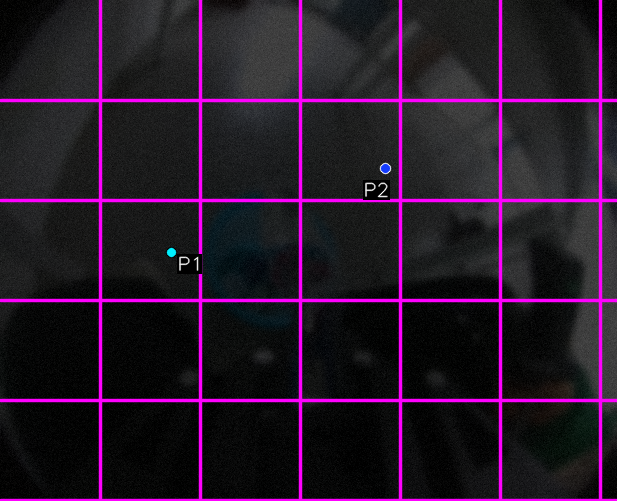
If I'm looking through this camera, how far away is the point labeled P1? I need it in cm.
56.9 cm
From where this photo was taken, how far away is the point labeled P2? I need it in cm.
113.5 cm
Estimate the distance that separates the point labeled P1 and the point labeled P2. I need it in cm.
105.3 cm
